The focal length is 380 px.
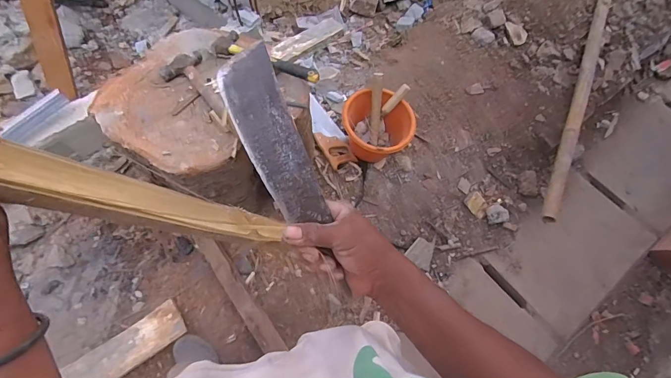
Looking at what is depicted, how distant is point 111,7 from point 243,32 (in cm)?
61.1

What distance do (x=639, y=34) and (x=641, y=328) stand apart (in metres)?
1.164

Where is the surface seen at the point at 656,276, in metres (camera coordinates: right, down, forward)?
(1.149, 0.313, 1.343)

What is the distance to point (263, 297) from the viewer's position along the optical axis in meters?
1.215

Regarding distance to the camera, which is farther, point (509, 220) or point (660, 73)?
point (660, 73)

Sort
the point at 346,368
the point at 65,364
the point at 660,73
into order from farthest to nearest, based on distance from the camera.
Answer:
the point at 660,73, the point at 65,364, the point at 346,368

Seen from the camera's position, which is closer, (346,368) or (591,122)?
(346,368)

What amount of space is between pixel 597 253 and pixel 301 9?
1566mm

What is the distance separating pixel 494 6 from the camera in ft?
5.127

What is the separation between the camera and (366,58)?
5.412 ft

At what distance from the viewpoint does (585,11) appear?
1.483m

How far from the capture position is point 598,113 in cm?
152.3

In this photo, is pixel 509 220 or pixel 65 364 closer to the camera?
pixel 65 364

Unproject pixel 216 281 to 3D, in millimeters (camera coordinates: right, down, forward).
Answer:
(-393, 303, 1240)

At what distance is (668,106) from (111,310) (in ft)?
7.535

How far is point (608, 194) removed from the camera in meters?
1.471

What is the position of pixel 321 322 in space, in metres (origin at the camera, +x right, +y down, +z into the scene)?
(-0.044, 0.434, 1.220)

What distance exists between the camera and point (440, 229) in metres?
1.396

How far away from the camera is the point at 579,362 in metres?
1.248

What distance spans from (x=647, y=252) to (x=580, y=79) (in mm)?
685

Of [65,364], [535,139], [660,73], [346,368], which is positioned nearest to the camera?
[346,368]

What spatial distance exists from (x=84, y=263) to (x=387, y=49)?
144.3 cm

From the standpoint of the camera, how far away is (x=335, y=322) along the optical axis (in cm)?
121.9
